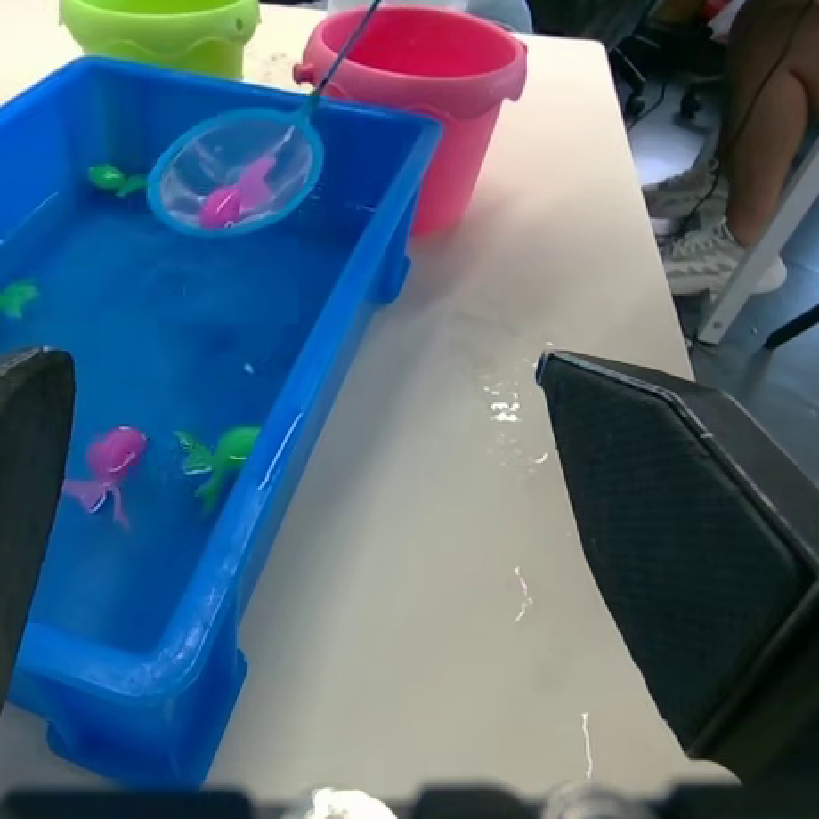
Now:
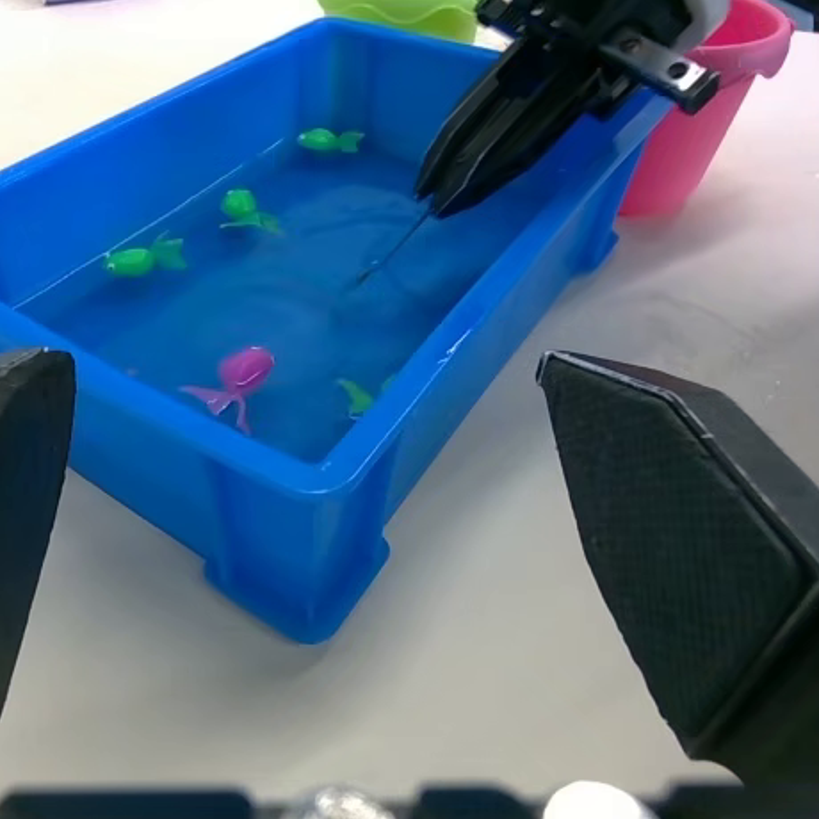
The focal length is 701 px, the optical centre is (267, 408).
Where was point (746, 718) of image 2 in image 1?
on the gripper
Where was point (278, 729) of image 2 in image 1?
out of view
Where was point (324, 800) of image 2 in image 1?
on the gripper
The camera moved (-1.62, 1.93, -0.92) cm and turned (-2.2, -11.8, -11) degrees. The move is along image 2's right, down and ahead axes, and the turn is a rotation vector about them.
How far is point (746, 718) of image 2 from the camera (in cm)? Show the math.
Same point in image 1: it moves with the camera, so can't triangulate
Estimated depth: about 6.2 cm
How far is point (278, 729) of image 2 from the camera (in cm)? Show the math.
Same point in image 1: out of view, so can't triangulate
Estimated depth: about 18.8 cm
